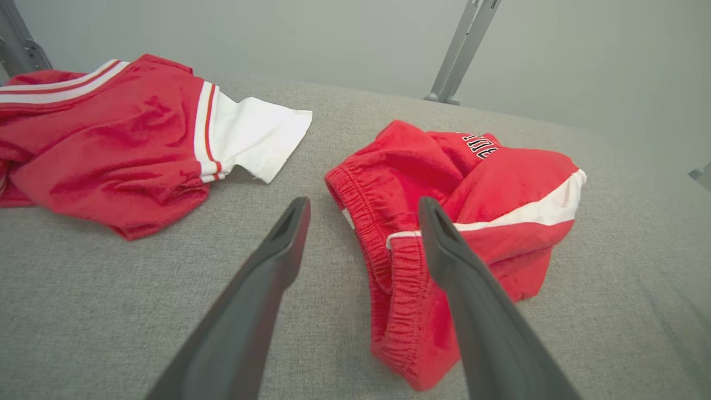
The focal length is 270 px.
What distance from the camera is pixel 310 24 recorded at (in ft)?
1.99

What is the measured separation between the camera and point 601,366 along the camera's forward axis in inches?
7.76

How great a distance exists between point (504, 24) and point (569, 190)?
0.59 m

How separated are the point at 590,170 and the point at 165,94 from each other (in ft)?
1.75

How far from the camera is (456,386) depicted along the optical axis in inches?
6.78

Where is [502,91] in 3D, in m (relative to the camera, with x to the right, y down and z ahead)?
(0.422, -0.285, 0.768)

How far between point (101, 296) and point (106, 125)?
0.13m

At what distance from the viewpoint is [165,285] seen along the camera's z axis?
0.17 meters

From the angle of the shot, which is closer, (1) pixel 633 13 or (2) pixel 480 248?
(2) pixel 480 248

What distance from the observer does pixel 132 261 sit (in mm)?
180

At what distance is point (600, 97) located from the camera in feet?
2.61

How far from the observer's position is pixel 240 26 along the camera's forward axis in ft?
1.96

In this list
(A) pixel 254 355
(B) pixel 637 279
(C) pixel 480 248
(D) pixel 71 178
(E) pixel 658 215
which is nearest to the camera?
(A) pixel 254 355

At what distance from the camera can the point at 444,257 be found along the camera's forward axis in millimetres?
80

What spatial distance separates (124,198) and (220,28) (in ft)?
1.88

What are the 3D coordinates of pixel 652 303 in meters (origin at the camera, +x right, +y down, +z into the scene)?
(0.284, 0.107, 0.242)

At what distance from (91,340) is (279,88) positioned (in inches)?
12.70

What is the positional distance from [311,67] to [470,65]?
415 millimetres

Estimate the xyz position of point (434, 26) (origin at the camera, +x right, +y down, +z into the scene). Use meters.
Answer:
(0.187, -0.389, 0.633)

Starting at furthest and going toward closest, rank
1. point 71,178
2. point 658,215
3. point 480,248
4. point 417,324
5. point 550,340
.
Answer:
point 658,215, point 550,340, point 71,178, point 480,248, point 417,324

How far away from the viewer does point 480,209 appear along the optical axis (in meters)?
0.20

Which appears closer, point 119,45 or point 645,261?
point 645,261
